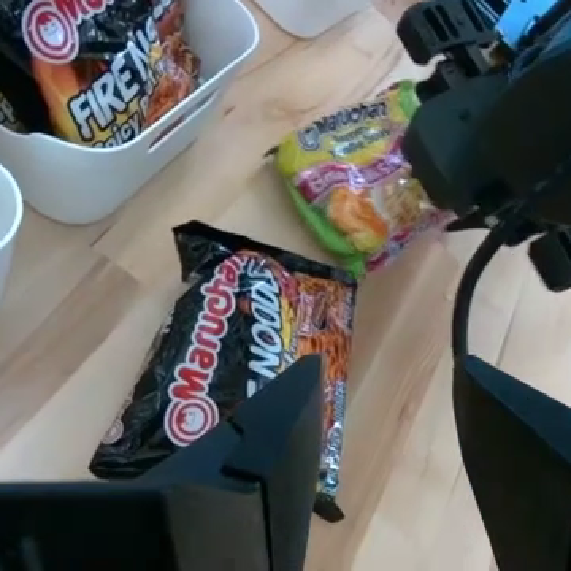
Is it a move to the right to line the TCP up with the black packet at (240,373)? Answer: No.
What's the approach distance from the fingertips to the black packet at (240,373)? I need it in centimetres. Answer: Approximately 11.6 cm.
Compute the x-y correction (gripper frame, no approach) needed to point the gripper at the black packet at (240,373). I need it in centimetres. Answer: 5.8 cm to the left; 6.3 cm down.
